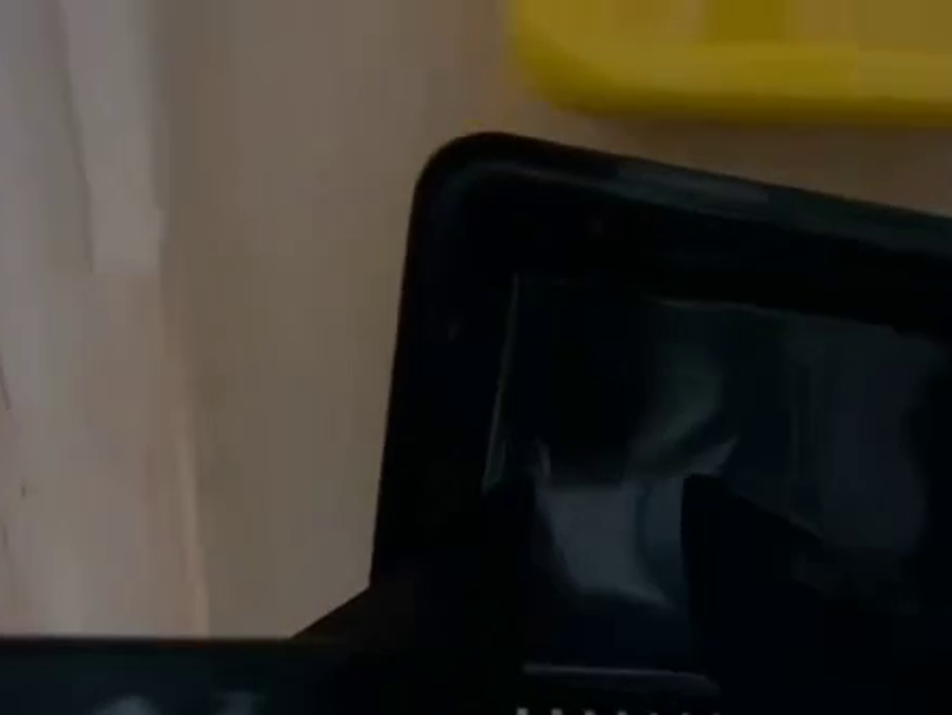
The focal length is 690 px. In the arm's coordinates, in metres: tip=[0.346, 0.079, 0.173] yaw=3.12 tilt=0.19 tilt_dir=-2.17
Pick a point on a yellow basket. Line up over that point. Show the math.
Yellow basket: pixel (752, 60)
Where the gripper would land: (535, 352)
Error right in the picture ~ 0.007 m
Error up in the picture ~ 0.058 m
Picture right, in the arm's axes = (cos(yaw), sin(yaw)) = (cos(3.12), sin(3.12)) = (-1.000, 0.022)
Picture up, in the arm's axes = (-sin(yaw), cos(yaw)) = (-0.022, -1.000)
Move = error right * picture right + error up * picture up = 0.007 * (-1.000, 0.022) + 0.058 * (-0.022, -1.000) = (-0.008, -0.058) m
Goal = tip + move = (0.346, 0.079) + (-0.008, -0.058) = (0.338, 0.021) m
Distance to move = sqrt((-0.008)**2 + (-0.058)**2) = 0.059 m
Lined up already (within 0.02 m)? 0.059 >= 0.02, so no
